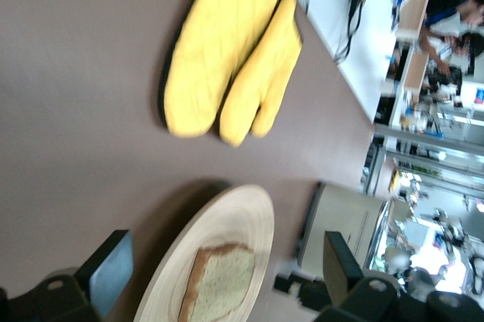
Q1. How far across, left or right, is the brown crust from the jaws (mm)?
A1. 25 millimeters left

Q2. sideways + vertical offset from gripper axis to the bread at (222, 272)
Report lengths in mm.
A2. 28 millimeters left; 176 millimeters down

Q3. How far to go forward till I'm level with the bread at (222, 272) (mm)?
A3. 294 millimeters

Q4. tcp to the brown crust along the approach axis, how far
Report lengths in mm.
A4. 290 millimeters

